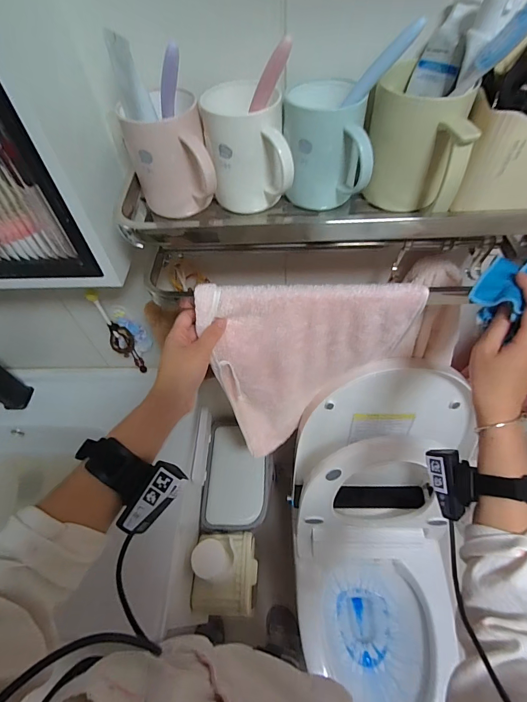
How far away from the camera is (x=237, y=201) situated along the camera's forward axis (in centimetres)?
39.9

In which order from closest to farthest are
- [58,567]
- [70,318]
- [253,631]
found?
[58,567] < [70,318] < [253,631]

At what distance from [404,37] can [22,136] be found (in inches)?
12.67

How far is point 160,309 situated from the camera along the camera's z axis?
22.82 inches

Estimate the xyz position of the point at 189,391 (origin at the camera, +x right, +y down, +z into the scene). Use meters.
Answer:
(-0.081, 0.044, 0.385)

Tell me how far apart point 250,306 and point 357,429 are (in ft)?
1.532

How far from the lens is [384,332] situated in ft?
1.508

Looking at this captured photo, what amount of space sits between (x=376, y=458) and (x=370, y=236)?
1.390 feet

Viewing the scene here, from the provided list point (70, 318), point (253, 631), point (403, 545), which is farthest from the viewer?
point (253, 631)

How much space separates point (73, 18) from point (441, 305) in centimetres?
54.6

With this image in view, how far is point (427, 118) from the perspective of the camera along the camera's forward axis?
12.24 inches

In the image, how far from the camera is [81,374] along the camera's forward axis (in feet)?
2.674

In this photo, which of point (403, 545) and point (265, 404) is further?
point (403, 545)

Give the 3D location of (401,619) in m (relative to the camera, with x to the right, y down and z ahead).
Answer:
(0.361, 0.700, 0.925)

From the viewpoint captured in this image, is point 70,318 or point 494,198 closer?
point 494,198

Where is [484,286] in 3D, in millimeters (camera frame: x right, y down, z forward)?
(242, -71, 387)

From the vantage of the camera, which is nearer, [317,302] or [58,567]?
[58,567]

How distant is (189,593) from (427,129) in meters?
0.870

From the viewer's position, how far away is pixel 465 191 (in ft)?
1.153

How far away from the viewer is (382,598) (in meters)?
1.018

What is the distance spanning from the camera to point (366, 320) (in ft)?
1.405

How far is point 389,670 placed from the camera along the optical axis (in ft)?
3.013

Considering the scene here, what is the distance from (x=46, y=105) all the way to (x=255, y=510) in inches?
32.52
